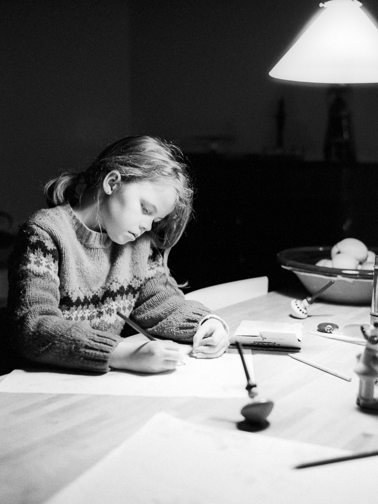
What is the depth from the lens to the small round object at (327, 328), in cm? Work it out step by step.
Edge pixels: (317, 326), (338, 328)
True size across the view ≈ 4.9 cm
Size in pixels = √((338 − 317)² + (328 − 326)²) = 21 px
Focal length ≈ 580 px
Depth = focal length × true size ÷ size in pixels = 580 × 4.9 ÷ 21 = 135.3 cm
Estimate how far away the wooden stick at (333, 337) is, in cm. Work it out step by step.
Edge pixels: (308, 331), (365, 342)
True size across the view ≈ 13.1 cm
Size in pixels = √((365 − 308)² + (342 − 331)²) = 58 px
Depth = focal length × true size ÷ size in pixels = 580 × 13.1 ÷ 58 = 131.0 cm
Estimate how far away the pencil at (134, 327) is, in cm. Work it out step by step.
Edge pixels: (116, 313), (154, 340)
True size across the view ≈ 8.9 cm
Size in pixels = √((154 − 116)² + (340 − 313)²) = 47 px
Depth = focal length × true size ÷ size in pixels = 580 × 8.9 ÷ 47 = 109.8 cm
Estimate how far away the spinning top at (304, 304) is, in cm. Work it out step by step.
Edge pixels: (331, 280), (299, 319)
True size across the view ≈ 12.7 cm
Size in pixels = √((331 − 299)² + (319 − 280)²) = 50 px
Depth = focal length × true size ÷ size in pixels = 580 × 12.7 ÷ 50 = 147.3 cm
